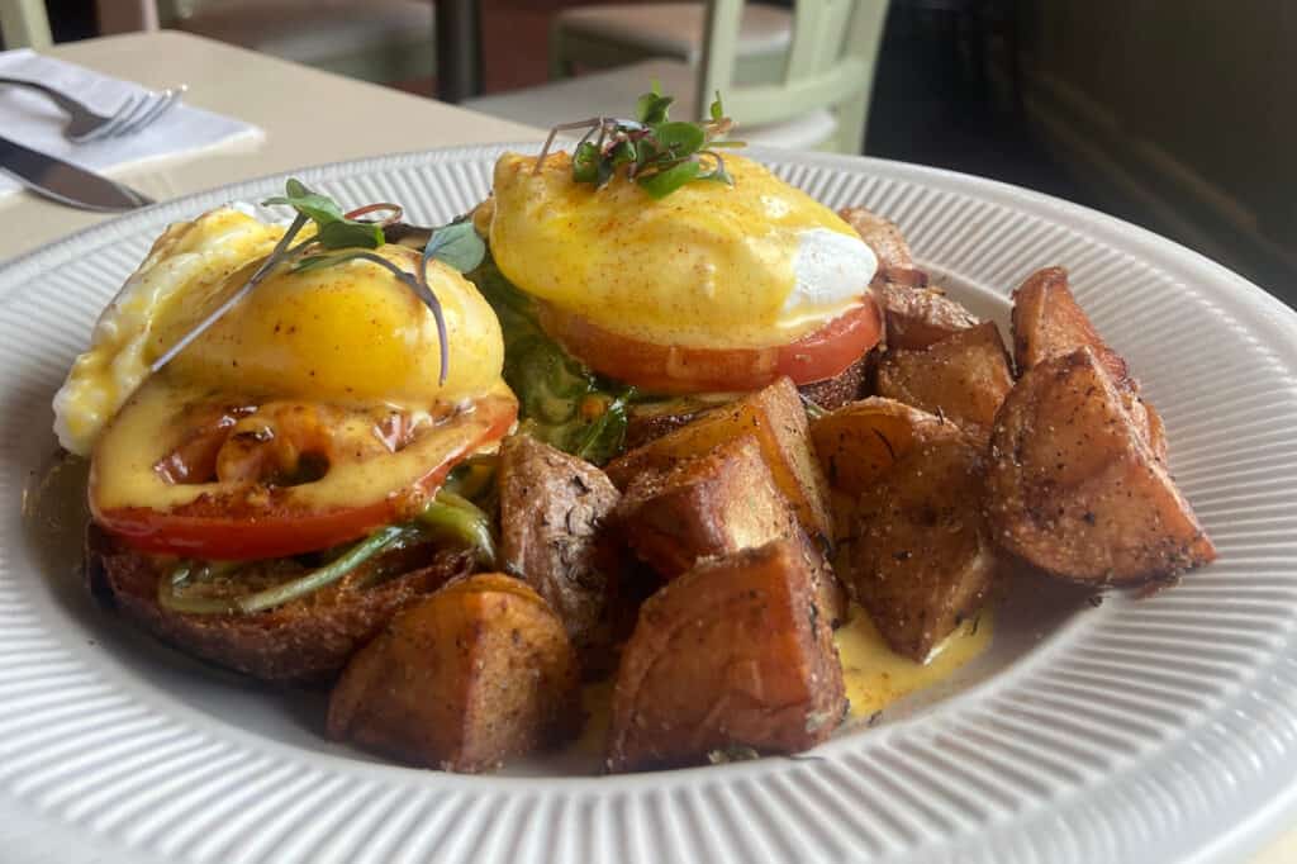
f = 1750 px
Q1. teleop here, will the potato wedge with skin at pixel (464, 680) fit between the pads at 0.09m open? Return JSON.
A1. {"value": true}

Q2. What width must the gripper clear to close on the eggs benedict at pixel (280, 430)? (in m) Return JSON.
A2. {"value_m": 0.083}

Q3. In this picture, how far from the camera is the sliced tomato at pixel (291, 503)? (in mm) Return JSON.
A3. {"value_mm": 302}

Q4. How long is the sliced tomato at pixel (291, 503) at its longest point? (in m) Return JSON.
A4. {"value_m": 0.074}

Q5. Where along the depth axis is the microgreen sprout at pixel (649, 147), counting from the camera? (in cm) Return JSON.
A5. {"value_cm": 36.2}

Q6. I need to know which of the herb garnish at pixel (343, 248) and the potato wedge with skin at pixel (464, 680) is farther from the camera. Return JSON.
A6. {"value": "herb garnish"}

